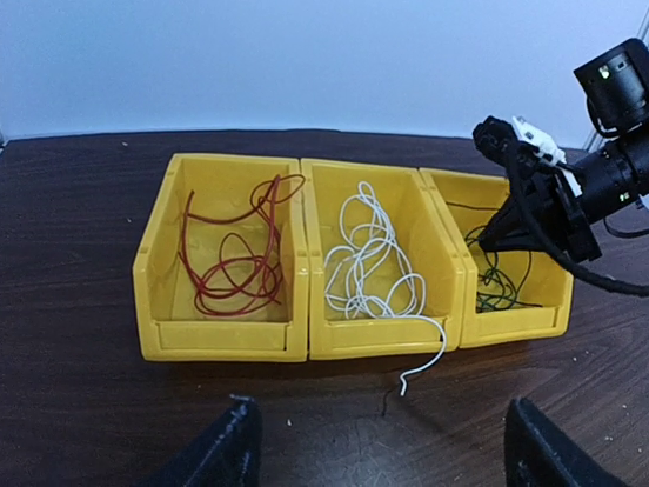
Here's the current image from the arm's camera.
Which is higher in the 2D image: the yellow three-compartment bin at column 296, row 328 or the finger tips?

The yellow three-compartment bin at column 296, row 328.

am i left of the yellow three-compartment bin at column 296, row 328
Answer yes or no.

No.

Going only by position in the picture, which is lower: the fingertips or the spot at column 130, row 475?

The spot at column 130, row 475.

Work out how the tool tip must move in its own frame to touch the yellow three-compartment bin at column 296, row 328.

Left: 6.0 cm / down: 9.3 cm / forward: 14.4 cm.

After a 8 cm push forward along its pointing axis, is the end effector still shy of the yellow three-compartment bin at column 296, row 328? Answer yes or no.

Yes.

